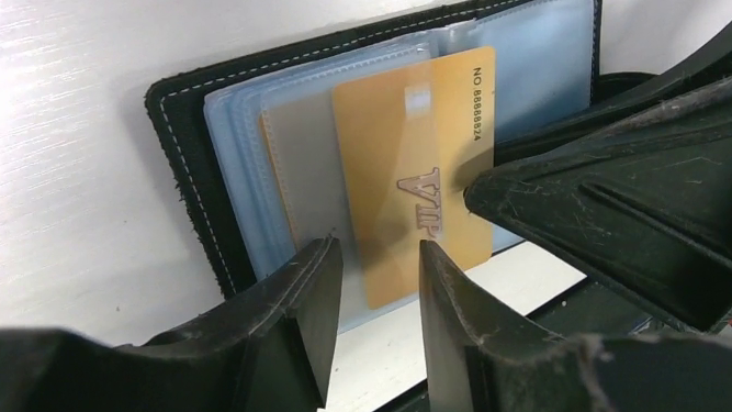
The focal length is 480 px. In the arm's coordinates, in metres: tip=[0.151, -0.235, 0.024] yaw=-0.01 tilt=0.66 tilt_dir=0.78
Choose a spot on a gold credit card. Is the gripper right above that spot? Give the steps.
Gold credit card: pixel (415, 144)
Going straight down, the gripper lands at: (367, 237)
Offset right in the picture ≈ 0.018 m
Offset up in the picture ≈ 0.029 m
Picture right, in the arm's axes = (cos(yaw), sin(yaw)) = (cos(-0.01), sin(-0.01)) = (1.000, -0.010)
Picture up, in the arm's axes = (-sin(yaw), cos(yaw)) = (0.010, 1.000)
Move = offset right * picture right + offset up * picture up = 0.018 * (1.000, -0.010) + 0.029 * (0.010, 1.000) = (0.018, 0.029) m
Target = tip + move = (0.151, -0.235) + (0.018, 0.029) = (0.169, -0.206) m
Length of the move = sqrt(0.018^2 + 0.029^2) = 0.034 m
Lined up (within 0.02 m)? 0.034 >= 0.02, so no
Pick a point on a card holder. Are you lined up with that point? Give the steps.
Card holder: pixel (181, 134)
Going straight down, the gripper lands at: (367, 237)
Offset right in the picture ≈ -0.048 m
Offset up in the picture ≈ 0.042 m
Picture right, in the arm's axes = (cos(yaw), sin(yaw)) = (cos(-0.01), sin(-0.01)) = (1.000, -0.010)
Picture up, in the arm's axes = (-sin(yaw), cos(yaw)) = (0.010, 1.000)
Move = offset right * picture right + offset up * picture up = -0.048 * (1.000, -0.010) + 0.042 * (0.010, 1.000) = (-0.048, 0.042) m
Target = tip + move = (0.151, -0.235) + (-0.048, 0.042) = (0.103, -0.193) m
Length of the move = sqrt((-0.048)^2 + 0.042^2) = 0.064 m
Lined up (within 0.02 m)? 0.064 >= 0.02, so no
